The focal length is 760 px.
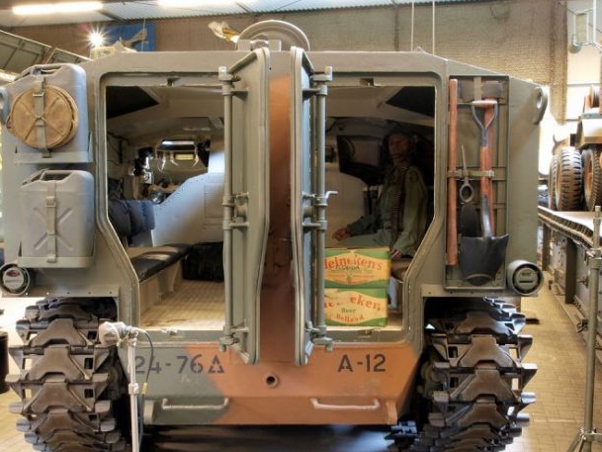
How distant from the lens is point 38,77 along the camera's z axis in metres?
3.66

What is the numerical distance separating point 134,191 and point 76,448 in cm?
300

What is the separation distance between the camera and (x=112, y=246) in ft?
12.6

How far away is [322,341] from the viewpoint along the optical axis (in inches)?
136

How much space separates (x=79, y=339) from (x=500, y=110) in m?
2.44

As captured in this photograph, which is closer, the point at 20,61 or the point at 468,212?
the point at 468,212

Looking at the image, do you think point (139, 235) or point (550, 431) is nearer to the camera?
point (550, 431)

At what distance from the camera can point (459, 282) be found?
3923 millimetres

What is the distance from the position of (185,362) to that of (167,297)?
1.43 metres

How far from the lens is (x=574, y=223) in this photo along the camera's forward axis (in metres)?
7.39

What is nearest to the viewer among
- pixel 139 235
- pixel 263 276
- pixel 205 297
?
pixel 263 276

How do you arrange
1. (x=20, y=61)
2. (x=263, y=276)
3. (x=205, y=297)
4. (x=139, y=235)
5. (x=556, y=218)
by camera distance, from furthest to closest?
(x=20, y=61)
(x=556, y=218)
(x=139, y=235)
(x=205, y=297)
(x=263, y=276)

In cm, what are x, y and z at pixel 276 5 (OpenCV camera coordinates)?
(-63, -559, 1935)

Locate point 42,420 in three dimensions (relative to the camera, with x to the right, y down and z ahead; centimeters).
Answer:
(-131, 98, 376)

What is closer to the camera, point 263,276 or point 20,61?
point 263,276

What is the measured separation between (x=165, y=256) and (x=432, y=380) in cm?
232

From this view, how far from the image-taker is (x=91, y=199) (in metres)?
3.71

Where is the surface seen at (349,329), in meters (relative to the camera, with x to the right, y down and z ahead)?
(0.25, 0.54, 3.97)

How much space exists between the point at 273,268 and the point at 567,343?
558 cm

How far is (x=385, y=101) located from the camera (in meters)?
4.82

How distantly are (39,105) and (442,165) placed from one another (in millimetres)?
2015

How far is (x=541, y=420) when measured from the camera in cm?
555

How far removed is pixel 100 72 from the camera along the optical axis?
379cm
